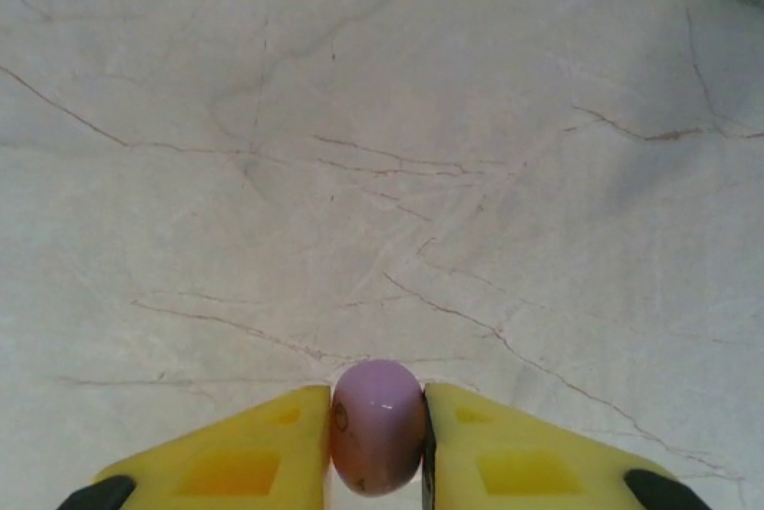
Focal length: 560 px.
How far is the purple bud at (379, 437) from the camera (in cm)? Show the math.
True size ≈ 1.9 cm
Opposite edges: (379, 360), (379, 496)
Size in the image = 496 - 360 = 136 px
Depth = focal length · true size / size in the image = 560 · 1.9 / 136 = 7.8 cm
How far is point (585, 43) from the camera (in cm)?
11.4
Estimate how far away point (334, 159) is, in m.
0.11
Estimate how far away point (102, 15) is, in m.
0.10
